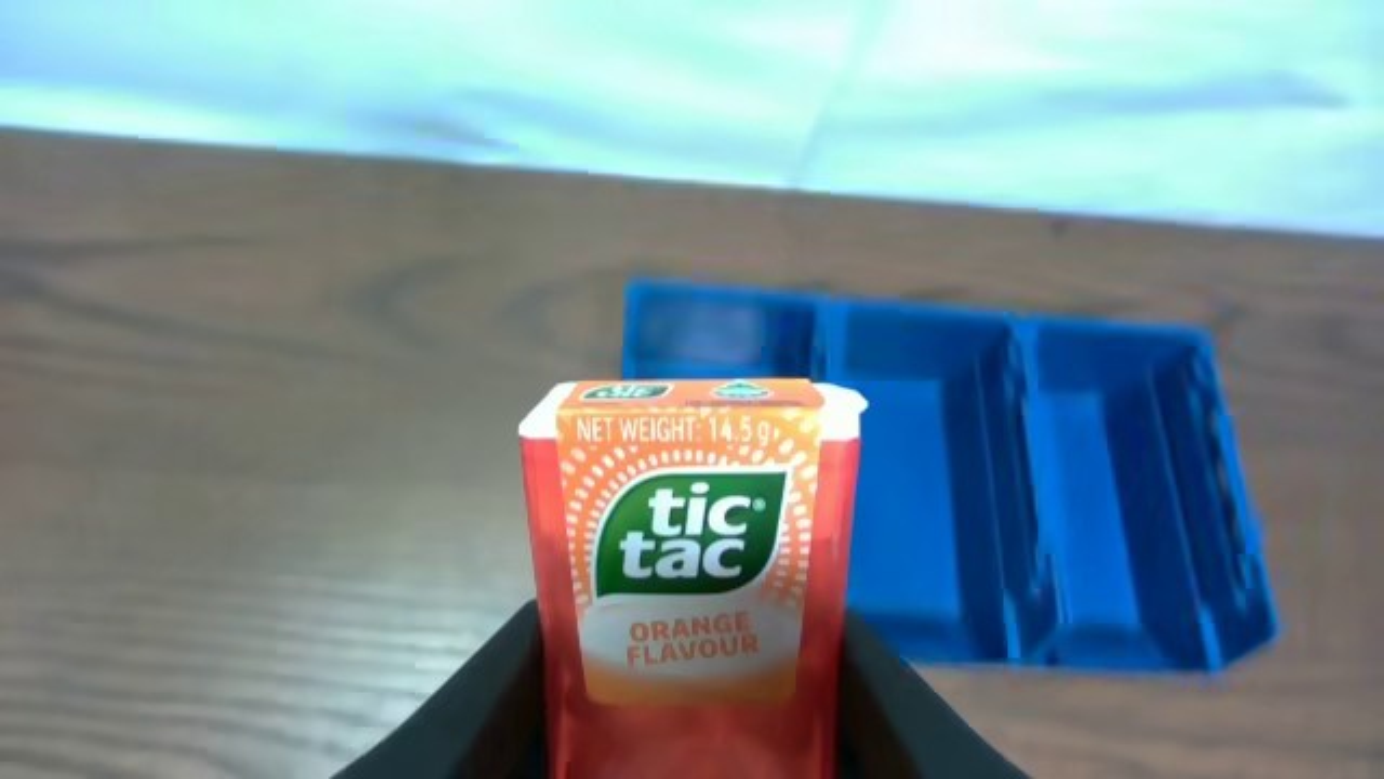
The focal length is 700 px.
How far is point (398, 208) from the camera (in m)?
0.43
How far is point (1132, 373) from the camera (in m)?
0.39
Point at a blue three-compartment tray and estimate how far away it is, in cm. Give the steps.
Pixel: (1054, 537)
Edge pixels: (932, 662), (964, 310)
Apparent size = √((964 − 932)² + (662 − 310)²) = 353 px
Actual size ≈ 17.1 cm
Distance = focal length × actual size / apparent size = 700 × 17.1 / 353 = 33.9 cm
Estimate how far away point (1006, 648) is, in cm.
32.7
